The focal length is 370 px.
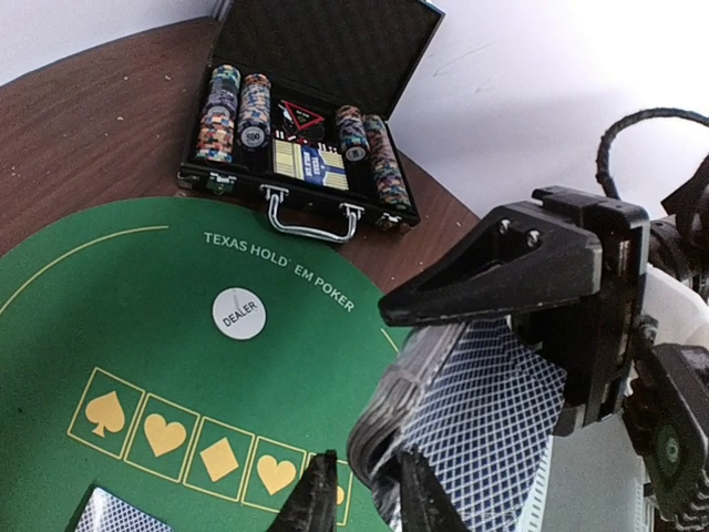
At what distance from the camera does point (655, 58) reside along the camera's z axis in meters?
0.39

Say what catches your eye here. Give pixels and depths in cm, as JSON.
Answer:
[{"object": "deck", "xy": [476, 416], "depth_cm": 11.5}]

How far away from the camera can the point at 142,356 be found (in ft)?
0.80

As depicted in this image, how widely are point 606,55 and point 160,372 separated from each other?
69.8 centimetres

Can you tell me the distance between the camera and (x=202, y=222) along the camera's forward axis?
33.2cm

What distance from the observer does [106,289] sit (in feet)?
0.82

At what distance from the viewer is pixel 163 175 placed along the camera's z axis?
335 mm

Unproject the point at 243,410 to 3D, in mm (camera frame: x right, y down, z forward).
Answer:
(-95, 104, 269)

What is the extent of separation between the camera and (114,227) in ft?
0.91

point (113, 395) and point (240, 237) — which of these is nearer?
point (113, 395)

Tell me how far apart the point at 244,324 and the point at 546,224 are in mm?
252

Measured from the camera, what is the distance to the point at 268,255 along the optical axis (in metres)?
0.36

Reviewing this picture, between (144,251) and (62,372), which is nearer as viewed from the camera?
(62,372)

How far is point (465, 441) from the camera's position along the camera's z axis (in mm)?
105

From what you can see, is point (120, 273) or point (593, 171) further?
point (593, 171)

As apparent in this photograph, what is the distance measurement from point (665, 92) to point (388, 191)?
500 millimetres

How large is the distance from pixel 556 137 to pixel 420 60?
0.26 m

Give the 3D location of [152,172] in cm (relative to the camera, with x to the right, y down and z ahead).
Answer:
(-21.6, -10.7, 32.8)
